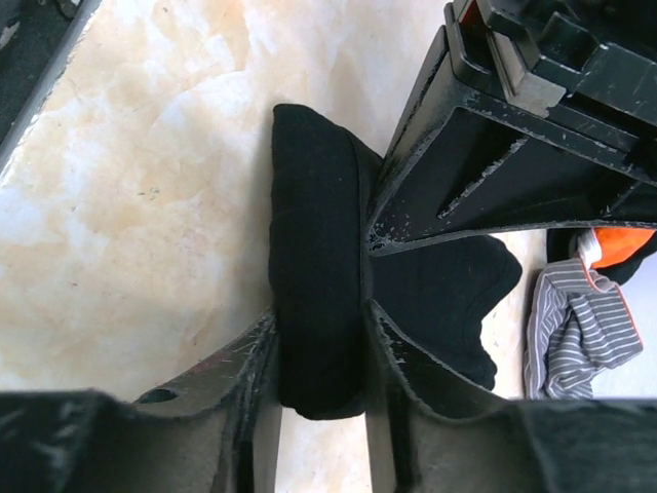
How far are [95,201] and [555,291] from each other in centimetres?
34.4

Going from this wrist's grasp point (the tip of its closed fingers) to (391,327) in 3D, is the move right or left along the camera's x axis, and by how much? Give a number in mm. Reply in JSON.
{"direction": "right", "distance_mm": 18}

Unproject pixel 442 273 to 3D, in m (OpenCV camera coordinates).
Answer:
(0.055, 0.013, 0.213)

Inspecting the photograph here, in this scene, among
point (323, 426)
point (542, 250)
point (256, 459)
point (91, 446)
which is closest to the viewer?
point (91, 446)

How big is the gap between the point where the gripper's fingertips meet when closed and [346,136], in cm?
6.2

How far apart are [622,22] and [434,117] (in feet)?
0.146

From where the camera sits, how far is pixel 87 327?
4.50 inches

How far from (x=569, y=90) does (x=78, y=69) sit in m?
0.109

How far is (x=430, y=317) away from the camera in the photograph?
0.704 feet

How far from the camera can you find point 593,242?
14.96 inches

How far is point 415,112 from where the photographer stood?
0.439 feet

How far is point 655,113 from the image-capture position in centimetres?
9.0

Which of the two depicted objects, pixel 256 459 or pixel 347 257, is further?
pixel 347 257

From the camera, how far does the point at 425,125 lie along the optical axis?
0.118 meters

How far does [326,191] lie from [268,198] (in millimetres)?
20

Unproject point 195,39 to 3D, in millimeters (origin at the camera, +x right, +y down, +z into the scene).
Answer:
(-37, -58, 125)

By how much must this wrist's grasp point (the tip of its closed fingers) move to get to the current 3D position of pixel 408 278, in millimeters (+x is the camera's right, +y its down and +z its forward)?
(38, -7, 52)

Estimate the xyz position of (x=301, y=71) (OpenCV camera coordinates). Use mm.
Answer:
(-9, -61, 154)

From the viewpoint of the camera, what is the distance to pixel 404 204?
0.494 ft

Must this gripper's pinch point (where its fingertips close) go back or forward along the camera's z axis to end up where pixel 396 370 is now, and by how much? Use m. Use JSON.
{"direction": "back", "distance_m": 0.061}

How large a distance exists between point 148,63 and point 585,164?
0.410ft

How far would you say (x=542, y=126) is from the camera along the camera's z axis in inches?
4.23

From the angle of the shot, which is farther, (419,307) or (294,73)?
(419,307)

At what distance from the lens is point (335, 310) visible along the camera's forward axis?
0.142m

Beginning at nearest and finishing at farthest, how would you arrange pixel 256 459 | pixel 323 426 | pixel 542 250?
pixel 256 459, pixel 323 426, pixel 542 250

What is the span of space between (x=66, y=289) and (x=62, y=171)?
29 mm

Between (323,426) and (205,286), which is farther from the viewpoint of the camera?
(323,426)
